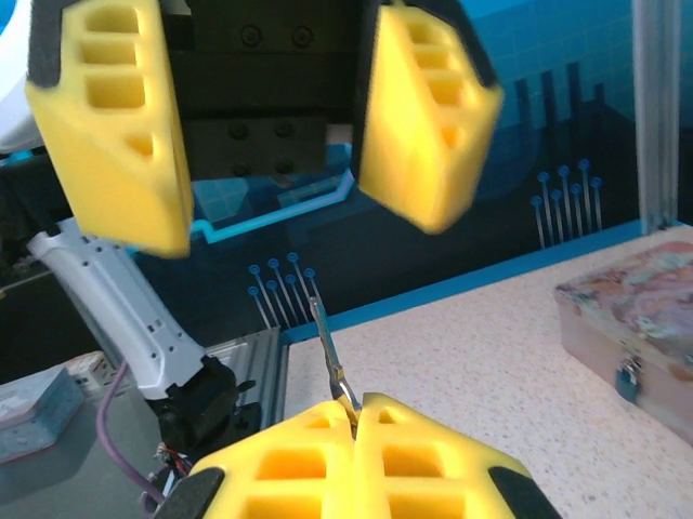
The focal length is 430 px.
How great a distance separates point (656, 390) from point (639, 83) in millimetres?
544

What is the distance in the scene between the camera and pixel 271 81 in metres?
0.140

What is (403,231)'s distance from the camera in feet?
2.510

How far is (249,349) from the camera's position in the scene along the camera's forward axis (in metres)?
0.765

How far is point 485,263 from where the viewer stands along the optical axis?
2.627 ft

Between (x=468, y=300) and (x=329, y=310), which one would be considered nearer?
(x=468, y=300)

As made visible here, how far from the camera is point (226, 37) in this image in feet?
0.416

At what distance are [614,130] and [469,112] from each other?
78.5cm

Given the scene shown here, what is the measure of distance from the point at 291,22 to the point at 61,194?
0.351 m

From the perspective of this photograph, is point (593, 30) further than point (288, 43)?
Yes

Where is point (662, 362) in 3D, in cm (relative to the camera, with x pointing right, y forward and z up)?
(27.8, 37.1, -8.8)

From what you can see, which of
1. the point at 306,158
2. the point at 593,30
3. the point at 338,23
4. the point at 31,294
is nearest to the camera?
the point at 338,23

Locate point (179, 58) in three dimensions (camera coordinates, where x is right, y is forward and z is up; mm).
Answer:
(-52, 128, 63)

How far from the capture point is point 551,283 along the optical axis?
0.670 m

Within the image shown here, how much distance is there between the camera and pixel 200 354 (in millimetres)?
459

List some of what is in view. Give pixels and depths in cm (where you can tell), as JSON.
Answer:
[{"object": "key", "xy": [327, 337]}, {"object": "pink illustrated tin", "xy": [640, 303], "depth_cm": 44.0}, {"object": "small blue padlock", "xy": [627, 381], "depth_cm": 41.5}]

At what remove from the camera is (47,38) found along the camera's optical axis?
87 millimetres

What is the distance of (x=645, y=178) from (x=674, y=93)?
5.62 inches
